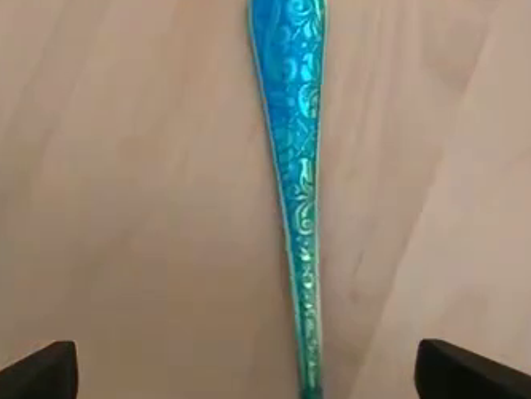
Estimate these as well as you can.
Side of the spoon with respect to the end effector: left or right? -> right
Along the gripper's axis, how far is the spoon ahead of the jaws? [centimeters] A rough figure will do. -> 5 cm
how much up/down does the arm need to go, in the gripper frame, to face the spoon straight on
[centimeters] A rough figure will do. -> 7 cm up
